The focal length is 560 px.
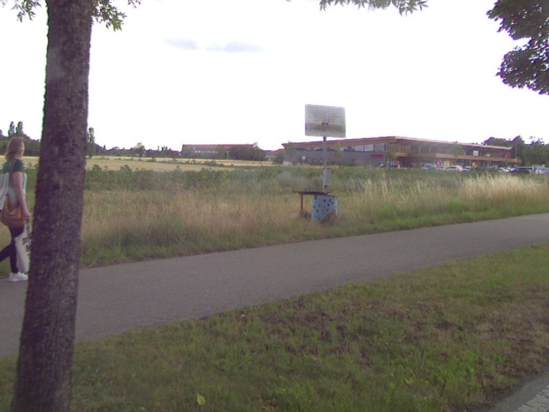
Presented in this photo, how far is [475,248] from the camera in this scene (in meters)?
10.9

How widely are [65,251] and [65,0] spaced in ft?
19.3

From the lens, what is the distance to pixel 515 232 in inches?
536

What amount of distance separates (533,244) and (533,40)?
384 cm

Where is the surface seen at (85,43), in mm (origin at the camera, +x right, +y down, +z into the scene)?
(-948, -784, 2660)

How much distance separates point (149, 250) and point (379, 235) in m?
5.43

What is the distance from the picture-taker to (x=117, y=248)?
27.4ft

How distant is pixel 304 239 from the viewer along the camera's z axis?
11.2 meters

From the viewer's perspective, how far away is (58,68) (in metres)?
2.61

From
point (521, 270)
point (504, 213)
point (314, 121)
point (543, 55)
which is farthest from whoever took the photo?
point (504, 213)

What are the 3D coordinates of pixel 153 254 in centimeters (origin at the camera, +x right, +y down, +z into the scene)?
(-188, 73, 861)

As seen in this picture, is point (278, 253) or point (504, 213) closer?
point (278, 253)

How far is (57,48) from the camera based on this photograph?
2612 millimetres

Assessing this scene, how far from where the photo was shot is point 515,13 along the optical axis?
11.2m

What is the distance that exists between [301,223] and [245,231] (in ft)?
5.74

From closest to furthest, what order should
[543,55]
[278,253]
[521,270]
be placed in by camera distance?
[521,270]
[278,253]
[543,55]

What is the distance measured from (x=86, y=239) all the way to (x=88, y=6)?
623 cm

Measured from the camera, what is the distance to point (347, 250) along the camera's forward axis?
10.1 meters

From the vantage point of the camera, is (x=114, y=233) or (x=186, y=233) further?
(x=186, y=233)

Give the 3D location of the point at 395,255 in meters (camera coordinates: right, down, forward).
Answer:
(1.88, 0.75, 9.70)

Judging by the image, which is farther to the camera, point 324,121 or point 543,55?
point 324,121

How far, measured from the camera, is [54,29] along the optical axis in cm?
260

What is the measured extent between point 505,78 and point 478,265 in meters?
5.11
